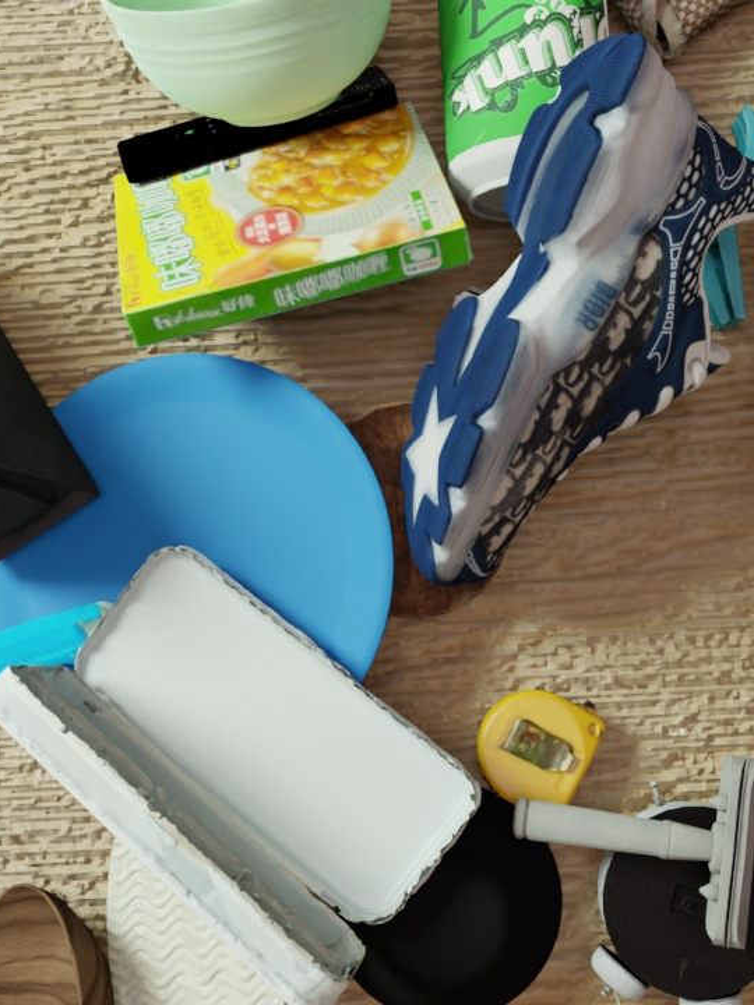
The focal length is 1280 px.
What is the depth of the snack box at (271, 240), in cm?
65.2
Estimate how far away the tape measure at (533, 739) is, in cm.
66.6
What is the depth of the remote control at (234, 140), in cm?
68.6
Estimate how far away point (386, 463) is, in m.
0.664
